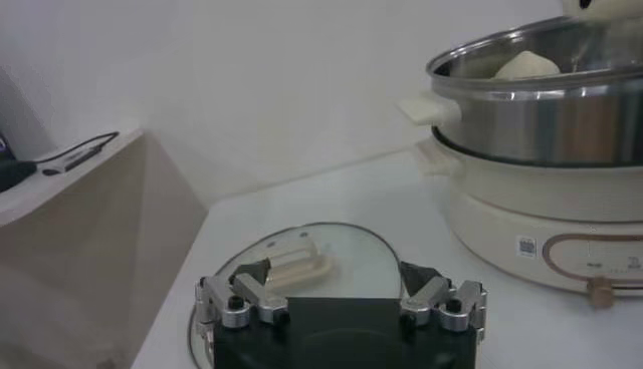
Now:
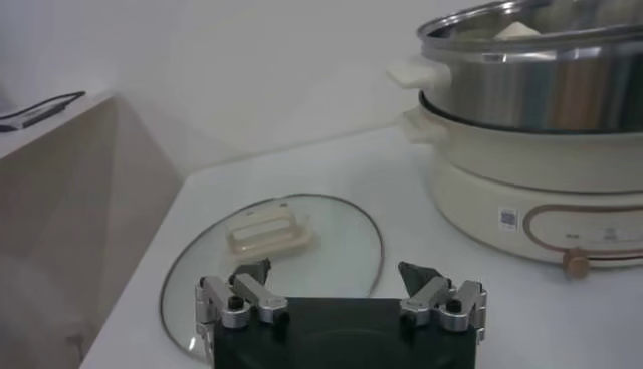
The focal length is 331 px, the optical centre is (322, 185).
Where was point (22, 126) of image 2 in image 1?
[65, 170]
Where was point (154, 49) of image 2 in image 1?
[179, 89]
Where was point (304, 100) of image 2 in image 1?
[321, 129]
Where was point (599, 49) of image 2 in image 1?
[606, 87]
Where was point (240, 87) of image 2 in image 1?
[259, 120]
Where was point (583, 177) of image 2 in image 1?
[600, 208]
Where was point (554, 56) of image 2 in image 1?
[561, 94]
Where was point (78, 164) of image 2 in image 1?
[110, 198]
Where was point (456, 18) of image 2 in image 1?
[464, 50]
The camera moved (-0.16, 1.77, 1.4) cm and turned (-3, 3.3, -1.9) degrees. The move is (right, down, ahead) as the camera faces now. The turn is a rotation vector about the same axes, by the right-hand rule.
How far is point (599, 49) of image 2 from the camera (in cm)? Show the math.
Same point in image 1: (606, 87)
Lens distortion: small
With the camera's turn undone = (606, 87) rotated by (3, -3.3, 1.9) degrees = (582, 82)
Shift in y = 82 - 49 = 33 px
Pixels from centre = 82 - 185 = -103 px
Depth = (focal length · move down - pixels from centre · move ahead) / shift = (331 · 1.77 - (-103) · 1.4) / 33 = (585.87 - (-144.2)) / 33 = 730.07 / 33 = 22.1 cm
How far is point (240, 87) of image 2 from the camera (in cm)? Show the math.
Same point in image 1: (259, 120)
Lens distortion: small
With the camera's turn undone = (259, 120) rotated by (3, -3.3, 1.9) degrees = (241, 98)
Shift in y = 98 - 87 = 11 px
Pixels from centre = 98 - 185 = -87 px
Depth = (focal length · move down - pixels from centre · move ahead) / shift = (331 · 1.77 - (-87) · 1.4) / 11 = (585.87 - (-121.8)) / 11 = 707.67 / 11 = 64.3 cm
